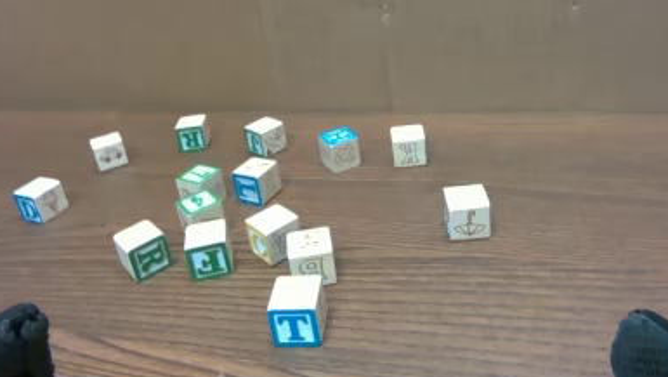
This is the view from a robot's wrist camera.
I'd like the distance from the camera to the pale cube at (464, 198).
about 41.1 cm

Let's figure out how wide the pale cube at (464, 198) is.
about 3.2 cm

